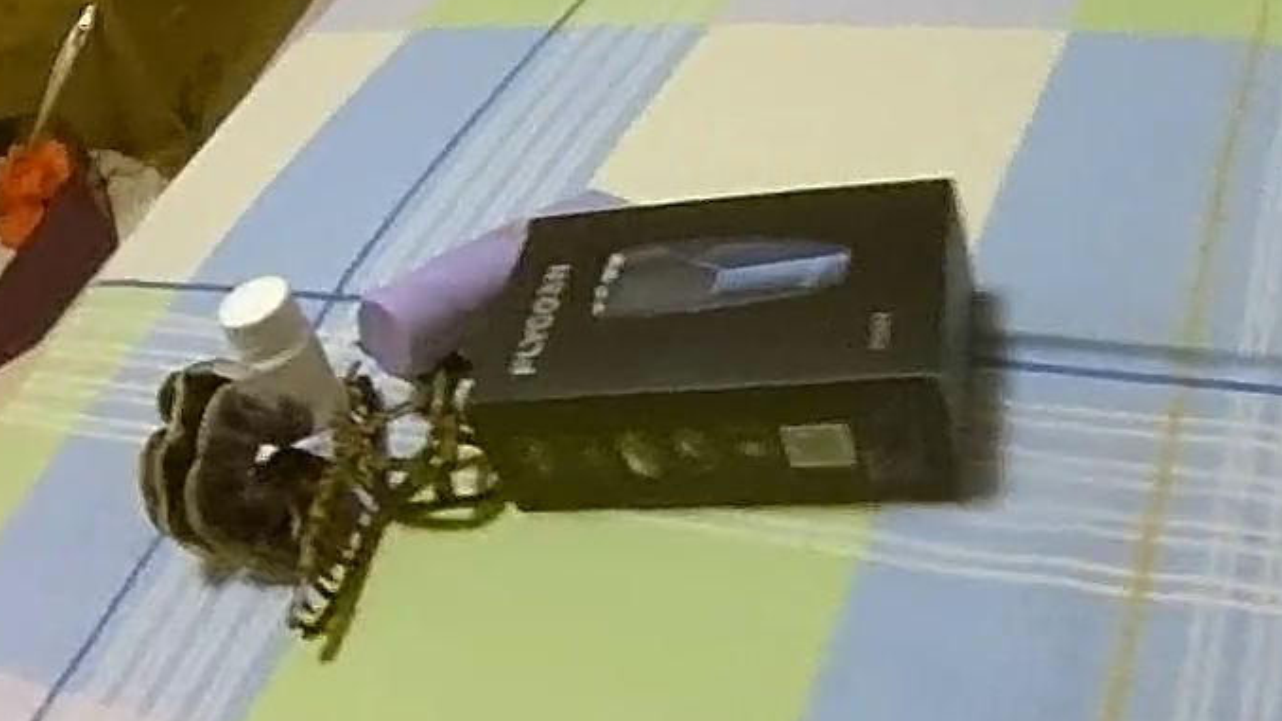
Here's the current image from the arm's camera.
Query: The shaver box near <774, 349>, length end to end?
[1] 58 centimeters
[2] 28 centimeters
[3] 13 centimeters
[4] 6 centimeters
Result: 3
